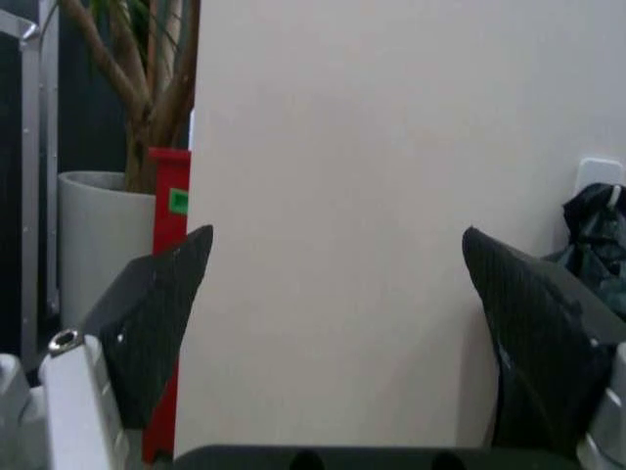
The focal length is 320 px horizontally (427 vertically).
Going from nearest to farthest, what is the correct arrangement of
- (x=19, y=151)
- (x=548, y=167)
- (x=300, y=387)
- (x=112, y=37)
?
(x=548, y=167) → (x=300, y=387) → (x=19, y=151) → (x=112, y=37)

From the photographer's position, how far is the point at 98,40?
799mm

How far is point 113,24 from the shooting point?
34.20 inches

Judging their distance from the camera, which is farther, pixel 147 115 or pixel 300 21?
pixel 147 115

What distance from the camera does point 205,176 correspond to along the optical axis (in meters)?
0.535

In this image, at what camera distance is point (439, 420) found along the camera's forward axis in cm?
48.8

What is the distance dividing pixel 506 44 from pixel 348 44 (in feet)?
0.720

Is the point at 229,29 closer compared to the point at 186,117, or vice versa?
the point at 229,29

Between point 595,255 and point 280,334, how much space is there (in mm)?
440

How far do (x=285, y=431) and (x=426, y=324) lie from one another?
0.272 m

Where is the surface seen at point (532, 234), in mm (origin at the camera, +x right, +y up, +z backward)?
(315, 4, -446)

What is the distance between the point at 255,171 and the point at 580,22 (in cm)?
47.9

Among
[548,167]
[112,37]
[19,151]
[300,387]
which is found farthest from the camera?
[112,37]

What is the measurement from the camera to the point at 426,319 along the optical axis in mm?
482

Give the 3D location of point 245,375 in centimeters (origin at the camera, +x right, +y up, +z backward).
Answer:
(-11.4, -17.7, -54.6)

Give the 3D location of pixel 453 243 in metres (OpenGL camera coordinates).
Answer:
(0.211, -0.006, -0.467)

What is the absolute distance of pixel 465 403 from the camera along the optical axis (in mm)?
479

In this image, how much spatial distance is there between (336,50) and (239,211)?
24.6 cm

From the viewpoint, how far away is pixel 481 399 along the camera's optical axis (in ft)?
1.557

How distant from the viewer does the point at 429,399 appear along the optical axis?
48.8cm

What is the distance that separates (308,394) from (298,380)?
0.076 feet

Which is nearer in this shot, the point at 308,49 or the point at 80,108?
the point at 308,49

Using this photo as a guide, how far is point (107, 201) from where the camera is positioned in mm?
762
